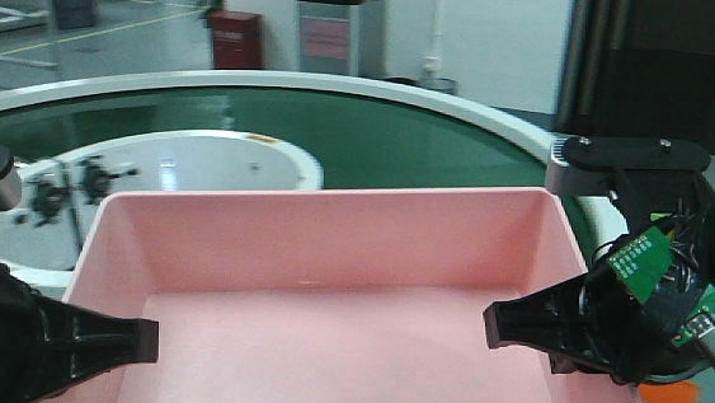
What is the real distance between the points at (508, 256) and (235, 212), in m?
0.211
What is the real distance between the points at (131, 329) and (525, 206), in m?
0.286
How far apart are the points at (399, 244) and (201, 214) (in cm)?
14.8
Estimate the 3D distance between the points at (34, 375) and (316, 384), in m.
0.197
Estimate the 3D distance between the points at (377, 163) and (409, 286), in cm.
88.5
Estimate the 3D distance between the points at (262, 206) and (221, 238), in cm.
4.3
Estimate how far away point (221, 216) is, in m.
0.450
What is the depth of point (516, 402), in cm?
43.6
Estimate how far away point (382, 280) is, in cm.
50.1
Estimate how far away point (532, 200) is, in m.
0.455
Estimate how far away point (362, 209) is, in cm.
45.5
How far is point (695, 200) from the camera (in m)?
0.314
